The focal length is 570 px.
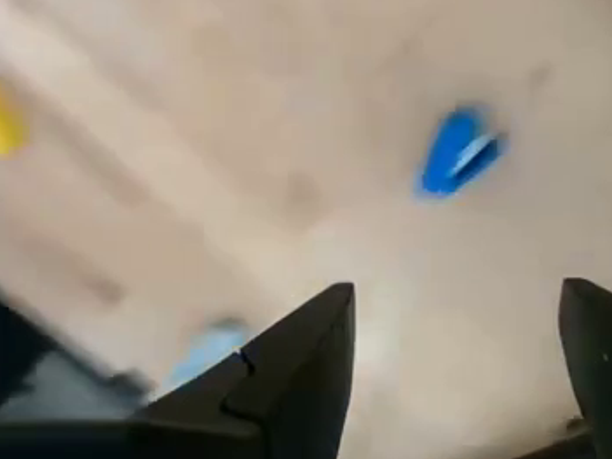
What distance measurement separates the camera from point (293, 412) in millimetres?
69

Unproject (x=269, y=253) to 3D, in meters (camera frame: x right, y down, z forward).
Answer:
(-0.019, 0.013, 0.325)

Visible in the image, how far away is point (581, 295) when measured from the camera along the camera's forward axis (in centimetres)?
9.0

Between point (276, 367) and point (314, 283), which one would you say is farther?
point (314, 283)

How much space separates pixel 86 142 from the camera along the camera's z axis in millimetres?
329

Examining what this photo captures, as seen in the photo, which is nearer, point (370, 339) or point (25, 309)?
point (370, 339)

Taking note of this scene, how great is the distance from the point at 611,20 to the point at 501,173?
78mm

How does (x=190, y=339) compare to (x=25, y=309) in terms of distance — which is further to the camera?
(x=25, y=309)

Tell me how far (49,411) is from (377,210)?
1.231 feet

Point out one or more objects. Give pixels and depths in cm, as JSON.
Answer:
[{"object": "blue stapler", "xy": [452, 150], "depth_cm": 23.2}]

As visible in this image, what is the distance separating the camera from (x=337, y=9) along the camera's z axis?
232 millimetres

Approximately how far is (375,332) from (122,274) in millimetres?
167

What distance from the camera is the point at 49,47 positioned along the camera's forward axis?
302 mm

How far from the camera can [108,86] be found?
0.990 feet

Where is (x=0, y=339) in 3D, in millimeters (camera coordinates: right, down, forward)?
(-230, 84, 481)

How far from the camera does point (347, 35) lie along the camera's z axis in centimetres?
23.7

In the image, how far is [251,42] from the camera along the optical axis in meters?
0.26

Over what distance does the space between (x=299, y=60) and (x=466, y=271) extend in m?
0.13
